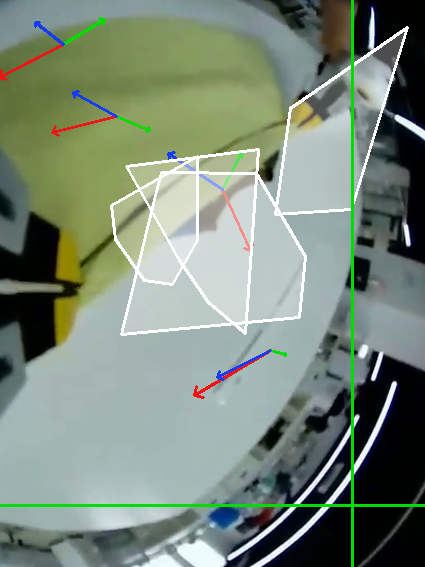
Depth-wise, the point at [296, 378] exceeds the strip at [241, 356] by 0.389 m.
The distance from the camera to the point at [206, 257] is 0.196 m.
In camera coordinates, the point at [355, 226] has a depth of 1.072 m.
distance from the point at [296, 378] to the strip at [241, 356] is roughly 0.525 m
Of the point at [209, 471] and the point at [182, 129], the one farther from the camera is the point at [209, 471].
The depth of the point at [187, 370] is 0.220 m.
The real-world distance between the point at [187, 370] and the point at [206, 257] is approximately 0.122 m.
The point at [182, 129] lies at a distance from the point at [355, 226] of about 1.315 m.
